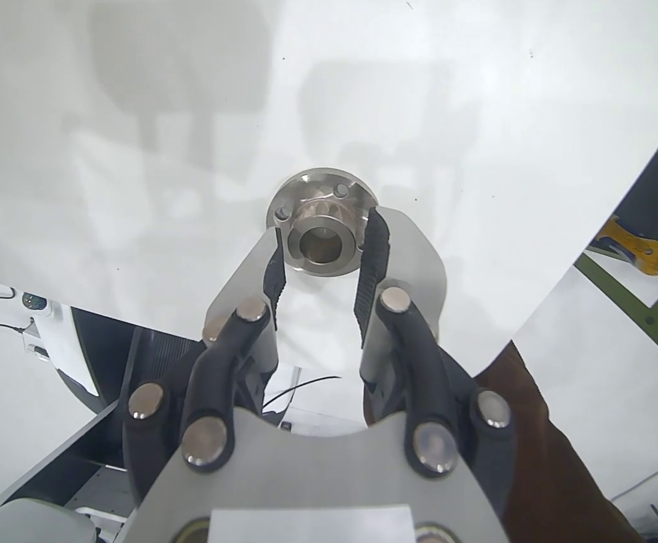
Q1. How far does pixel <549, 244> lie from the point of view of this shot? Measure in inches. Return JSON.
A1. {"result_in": 5.8}

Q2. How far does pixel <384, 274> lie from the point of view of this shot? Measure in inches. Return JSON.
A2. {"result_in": 3.7}

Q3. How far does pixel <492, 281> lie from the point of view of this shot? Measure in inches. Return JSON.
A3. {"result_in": 6.4}

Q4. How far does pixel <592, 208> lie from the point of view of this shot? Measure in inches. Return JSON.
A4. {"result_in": 5.3}

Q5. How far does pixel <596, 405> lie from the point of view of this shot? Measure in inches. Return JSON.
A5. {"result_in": 46.6}

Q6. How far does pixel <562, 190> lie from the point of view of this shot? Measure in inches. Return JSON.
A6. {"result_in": 5.2}

